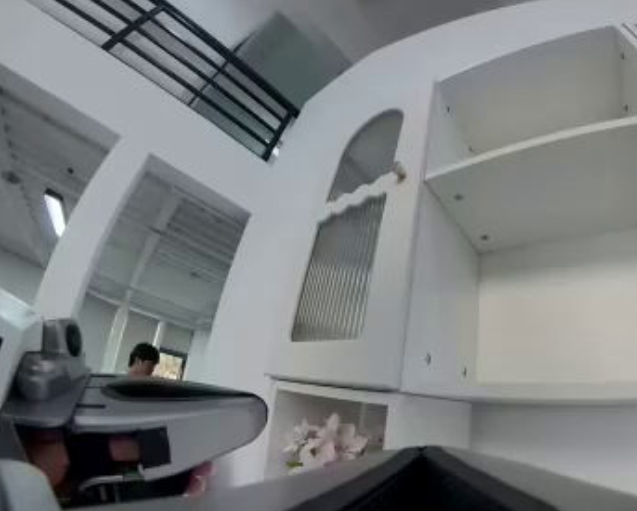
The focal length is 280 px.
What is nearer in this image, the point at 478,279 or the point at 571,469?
the point at 571,469

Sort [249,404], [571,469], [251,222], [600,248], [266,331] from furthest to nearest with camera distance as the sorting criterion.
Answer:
[251,222], [266,331], [600,248], [571,469], [249,404]

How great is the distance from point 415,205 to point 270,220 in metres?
1.411

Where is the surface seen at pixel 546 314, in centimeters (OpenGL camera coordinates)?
(38.5, -9.4, -36.4)

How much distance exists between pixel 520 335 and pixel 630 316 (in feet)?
0.640

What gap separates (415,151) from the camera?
0.449 meters

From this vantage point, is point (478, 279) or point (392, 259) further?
point (478, 279)

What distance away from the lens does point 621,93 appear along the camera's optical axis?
33.5 centimetres

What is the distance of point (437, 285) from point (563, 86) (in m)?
0.530

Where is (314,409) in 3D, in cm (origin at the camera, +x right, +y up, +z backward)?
(-2.2, -29.1, -50.4)

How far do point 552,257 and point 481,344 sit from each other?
0.221m

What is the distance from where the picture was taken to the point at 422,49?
1.435 meters

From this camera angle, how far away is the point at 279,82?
11.411 feet

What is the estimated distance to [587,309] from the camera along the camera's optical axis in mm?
310

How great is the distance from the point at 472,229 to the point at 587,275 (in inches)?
9.15

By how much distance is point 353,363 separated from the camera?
1.107 ft

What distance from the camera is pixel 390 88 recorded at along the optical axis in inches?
55.52

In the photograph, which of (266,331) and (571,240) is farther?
(266,331)

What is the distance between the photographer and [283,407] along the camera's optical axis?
1.543ft

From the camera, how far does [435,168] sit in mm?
450

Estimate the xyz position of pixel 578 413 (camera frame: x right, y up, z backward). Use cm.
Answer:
(36.9, -23.2, -24.9)

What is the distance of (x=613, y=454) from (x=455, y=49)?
1.635 metres

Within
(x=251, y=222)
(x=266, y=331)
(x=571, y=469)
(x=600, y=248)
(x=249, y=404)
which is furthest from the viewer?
(x=251, y=222)
